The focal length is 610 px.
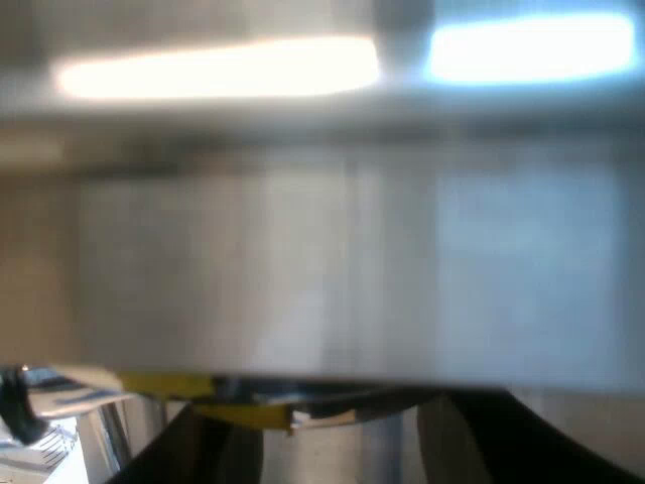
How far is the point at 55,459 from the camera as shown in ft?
0.947
